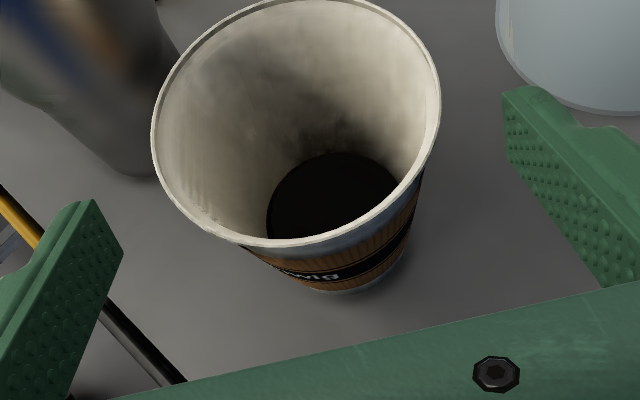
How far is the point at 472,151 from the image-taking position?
0.275 meters

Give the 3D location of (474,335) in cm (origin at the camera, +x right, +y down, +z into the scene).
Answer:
(1.7, 1.5, 6.3)

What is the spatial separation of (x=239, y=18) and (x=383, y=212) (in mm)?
88

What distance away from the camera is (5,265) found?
1366mm

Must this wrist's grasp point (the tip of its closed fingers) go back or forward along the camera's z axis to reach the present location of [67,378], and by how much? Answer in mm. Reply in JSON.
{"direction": "back", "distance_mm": 32}

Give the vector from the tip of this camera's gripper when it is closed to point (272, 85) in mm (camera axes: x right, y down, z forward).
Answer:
(-13, -38, 64)

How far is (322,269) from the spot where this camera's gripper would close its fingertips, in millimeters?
48

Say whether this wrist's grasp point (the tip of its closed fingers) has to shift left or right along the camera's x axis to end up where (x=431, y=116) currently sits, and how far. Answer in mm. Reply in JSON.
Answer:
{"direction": "right", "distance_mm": 38}

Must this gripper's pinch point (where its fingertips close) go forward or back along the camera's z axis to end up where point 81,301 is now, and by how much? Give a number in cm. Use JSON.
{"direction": "back", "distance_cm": 2.0}

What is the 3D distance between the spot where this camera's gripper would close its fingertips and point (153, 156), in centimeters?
5.0

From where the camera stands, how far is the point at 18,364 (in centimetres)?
10.6

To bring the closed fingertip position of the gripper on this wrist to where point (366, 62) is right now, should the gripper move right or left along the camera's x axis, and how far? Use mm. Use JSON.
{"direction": "right", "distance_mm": 22}

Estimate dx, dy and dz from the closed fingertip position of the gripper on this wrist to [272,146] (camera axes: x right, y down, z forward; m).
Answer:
(-0.015, -0.017, 0.089)

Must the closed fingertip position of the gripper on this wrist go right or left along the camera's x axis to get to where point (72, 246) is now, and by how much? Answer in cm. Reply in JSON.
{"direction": "left", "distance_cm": 5.5}

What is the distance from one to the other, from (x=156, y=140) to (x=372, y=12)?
8.1 centimetres

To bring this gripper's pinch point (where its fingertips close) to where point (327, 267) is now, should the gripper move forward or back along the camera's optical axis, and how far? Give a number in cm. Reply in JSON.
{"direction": "forward", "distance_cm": 3.5}

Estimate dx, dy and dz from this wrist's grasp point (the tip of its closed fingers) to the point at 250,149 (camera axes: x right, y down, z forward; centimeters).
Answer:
(-2.3, -1.5, 7.8)

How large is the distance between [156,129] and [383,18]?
0.081 metres

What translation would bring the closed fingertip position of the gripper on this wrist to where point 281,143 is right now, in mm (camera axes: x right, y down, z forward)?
(-11, -19, 91)

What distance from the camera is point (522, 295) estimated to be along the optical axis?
0.243m
